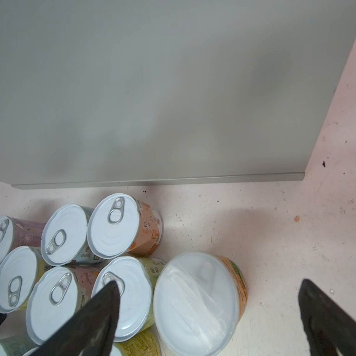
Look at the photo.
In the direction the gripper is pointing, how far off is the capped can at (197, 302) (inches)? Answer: 1.7 in
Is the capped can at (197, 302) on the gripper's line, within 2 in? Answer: no
